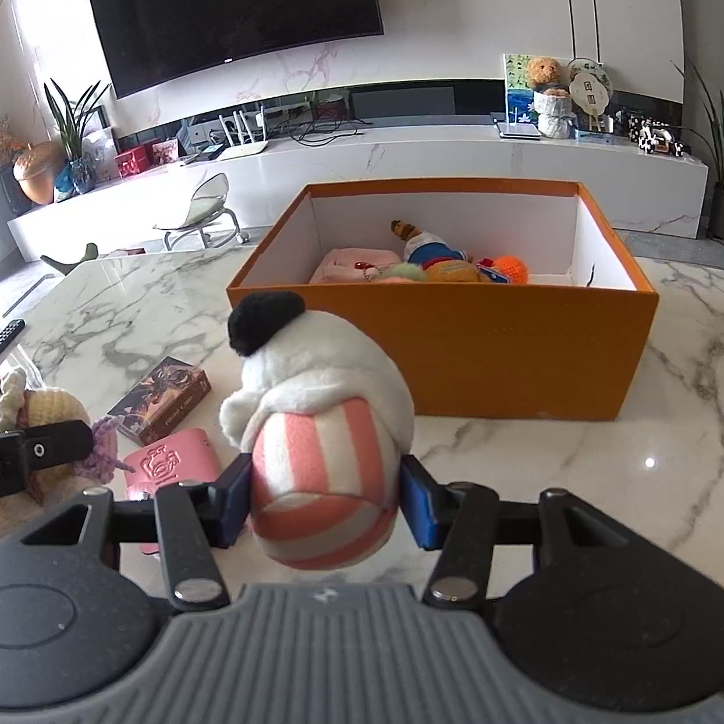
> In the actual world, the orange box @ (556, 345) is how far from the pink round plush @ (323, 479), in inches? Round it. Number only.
8
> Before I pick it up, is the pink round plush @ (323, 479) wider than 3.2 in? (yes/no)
No.
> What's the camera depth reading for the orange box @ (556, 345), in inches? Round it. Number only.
10
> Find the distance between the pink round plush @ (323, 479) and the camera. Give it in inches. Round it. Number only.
4
